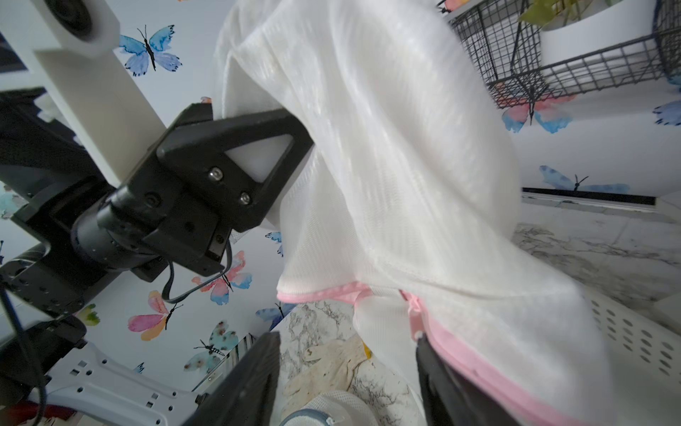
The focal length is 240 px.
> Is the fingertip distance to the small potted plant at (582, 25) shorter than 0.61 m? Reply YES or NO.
YES
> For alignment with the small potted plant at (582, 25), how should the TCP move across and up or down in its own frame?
0.233 m to the right, then 0.136 m up
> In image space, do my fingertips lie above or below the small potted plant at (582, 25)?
below
